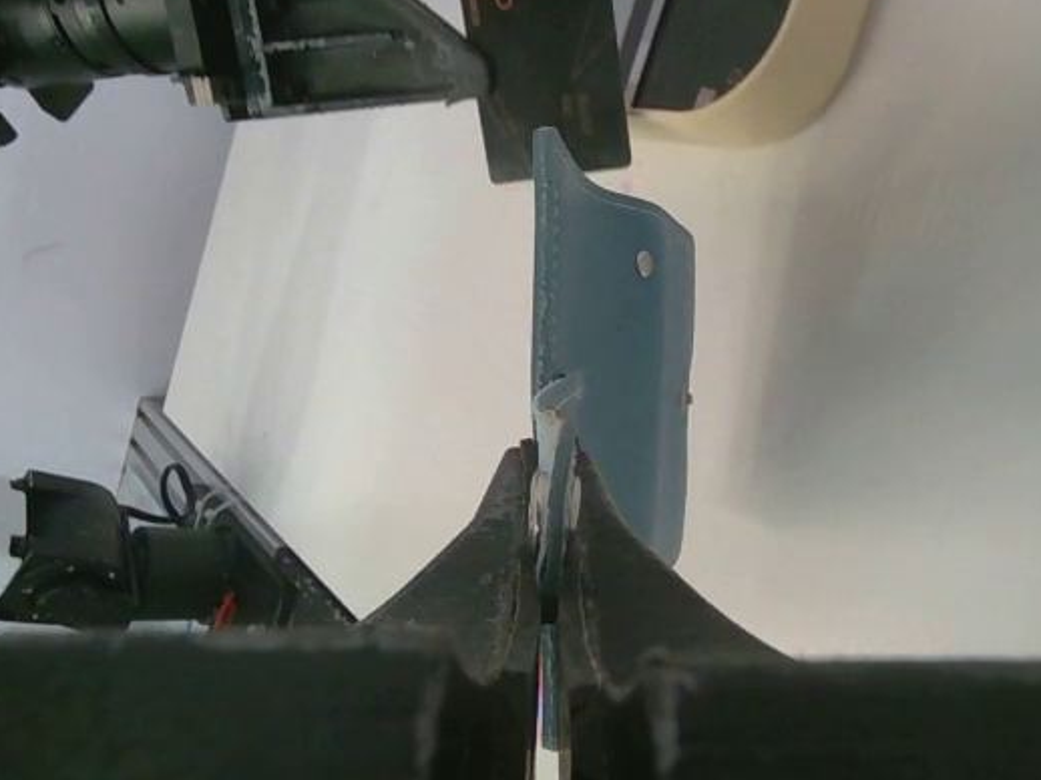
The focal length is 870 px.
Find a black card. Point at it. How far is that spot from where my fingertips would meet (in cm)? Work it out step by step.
Where the fingertips would meet: pixel (550, 463), depth ≈ 14.9 cm
Black card: pixel (543, 39), depth ≈ 30.0 cm
Ahead = object depth − fingertip depth = 30.0 − 14.9 = 15.1 cm
Right of the fingertips ≈ -0.4 cm
Down from the fingertips ≈ -13.0 cm
Total distance = √(ahead² + right² + down²) = √(15.1² + (-0.4)² + (-13.0)²) = 19.9 cm
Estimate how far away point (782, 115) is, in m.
0.297
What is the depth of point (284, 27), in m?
0.309
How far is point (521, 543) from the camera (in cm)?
10.0
